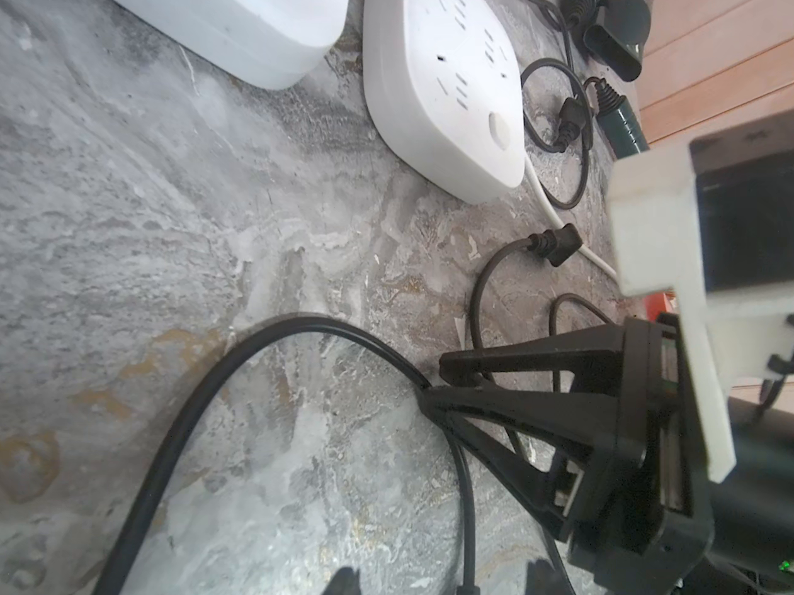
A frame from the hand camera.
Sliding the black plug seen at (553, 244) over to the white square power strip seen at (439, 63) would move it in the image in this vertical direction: up.
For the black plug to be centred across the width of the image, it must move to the left.
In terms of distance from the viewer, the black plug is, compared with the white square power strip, farther.
